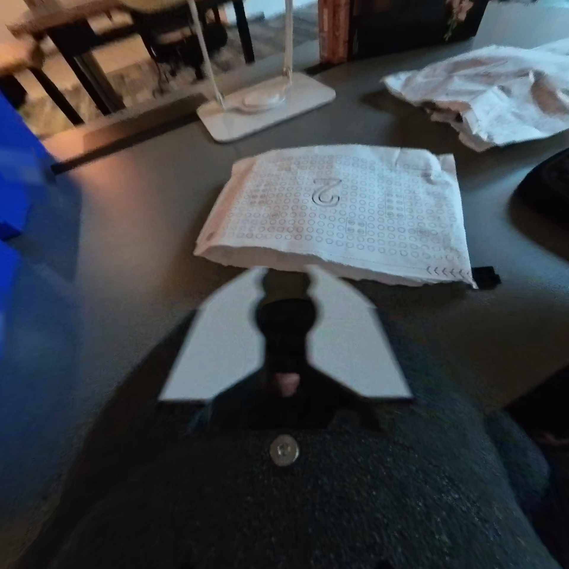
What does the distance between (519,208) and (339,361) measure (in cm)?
27.1

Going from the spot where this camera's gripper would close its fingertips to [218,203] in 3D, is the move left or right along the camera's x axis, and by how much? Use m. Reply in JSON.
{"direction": "left", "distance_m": 0.075}

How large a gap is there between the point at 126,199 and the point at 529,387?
456 millimetres

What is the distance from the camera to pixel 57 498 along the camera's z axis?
0.514ft

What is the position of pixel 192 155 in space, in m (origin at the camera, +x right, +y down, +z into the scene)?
(-0.143, -0.200, 0.371)

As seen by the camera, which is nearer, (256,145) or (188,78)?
(256,145)

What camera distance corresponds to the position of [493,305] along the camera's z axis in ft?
0.593

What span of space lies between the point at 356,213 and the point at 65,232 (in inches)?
14.39

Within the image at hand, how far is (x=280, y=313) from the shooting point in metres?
0.188

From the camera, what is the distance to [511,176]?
0.810 feet

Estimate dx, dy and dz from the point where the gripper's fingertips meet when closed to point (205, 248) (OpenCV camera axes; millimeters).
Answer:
(-74, -24, 78)

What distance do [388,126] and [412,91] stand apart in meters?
0.073

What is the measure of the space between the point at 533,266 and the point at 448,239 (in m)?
0.066

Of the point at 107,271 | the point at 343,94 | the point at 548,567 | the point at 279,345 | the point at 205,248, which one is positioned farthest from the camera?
the point at 343,94

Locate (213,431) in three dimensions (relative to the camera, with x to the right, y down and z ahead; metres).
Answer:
(-0.018, 0.037, 0.061)

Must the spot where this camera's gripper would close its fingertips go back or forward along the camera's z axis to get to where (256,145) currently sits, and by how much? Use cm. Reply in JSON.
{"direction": "forward", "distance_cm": 21.4}

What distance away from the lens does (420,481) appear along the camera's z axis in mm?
45

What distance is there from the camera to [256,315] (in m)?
0.093

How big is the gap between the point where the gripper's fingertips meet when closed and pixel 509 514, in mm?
120

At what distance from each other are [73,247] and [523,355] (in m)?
0.453

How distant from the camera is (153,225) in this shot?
0.968 ft

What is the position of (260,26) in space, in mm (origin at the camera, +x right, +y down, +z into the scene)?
(-332, -3496, 3239)

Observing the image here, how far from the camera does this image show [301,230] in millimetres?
210

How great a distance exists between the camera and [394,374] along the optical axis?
69 mm

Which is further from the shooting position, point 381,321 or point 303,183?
point 303,183

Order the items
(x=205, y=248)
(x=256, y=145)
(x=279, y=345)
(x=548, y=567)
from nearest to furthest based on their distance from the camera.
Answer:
(x=548, y=567) → (x=279, y=345) → (x=205, y=248) → (x=256, y=145)

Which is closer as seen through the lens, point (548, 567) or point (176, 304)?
point (548, 567)
